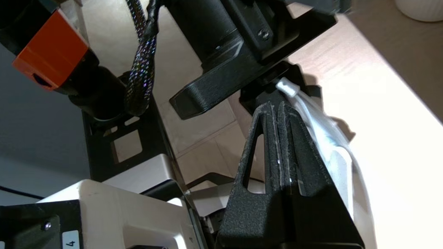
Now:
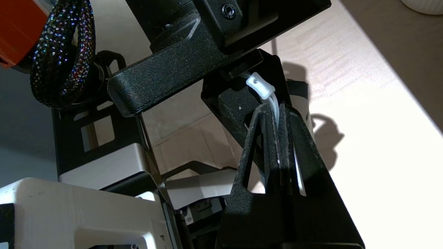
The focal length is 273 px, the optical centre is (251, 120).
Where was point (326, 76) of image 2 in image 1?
[336, 81]
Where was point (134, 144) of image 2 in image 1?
[161, 154]
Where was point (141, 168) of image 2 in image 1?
[168, 176]
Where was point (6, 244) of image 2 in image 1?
[76, 231]
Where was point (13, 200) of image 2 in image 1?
[78, 197]
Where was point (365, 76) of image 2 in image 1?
[372, 81]
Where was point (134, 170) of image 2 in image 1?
[162, 178]
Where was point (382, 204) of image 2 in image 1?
[395, 195]
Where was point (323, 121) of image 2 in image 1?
[334, 122]
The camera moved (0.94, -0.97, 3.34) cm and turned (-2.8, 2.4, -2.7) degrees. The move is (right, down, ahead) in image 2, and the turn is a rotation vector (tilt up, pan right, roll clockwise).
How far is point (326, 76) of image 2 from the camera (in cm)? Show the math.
In image 1: (336, 81)
Lens distortion: small
Without the rotation = (336, 81) rotated by (2.8, -2.4, 2.7) degrees = (326, 72)
Parallax in y = 72 − 76 = -4 px, too small to triangulate
Depth by eye ≈ 32.6 cm
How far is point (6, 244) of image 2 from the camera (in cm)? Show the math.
In image 1: (76, 231)
Lens distortion: small
Without the rotation = (76, 231) rotated by (2.8, -2.4, 2.7) degrees = (58, 210)
Parallax in x = 58 − 6 = 52 px
Pixels from centre = 58 − 251 = -193 px
Depth = (focal length × move right − pixels from centre × move ahead) ÷ parallax = (273 × 0.94 − (-193) × 3.34) ÷ 52 = (256.62 − (-644.62)) ÷ 52 = 901.24 ÷ 52 = 17.3 cm
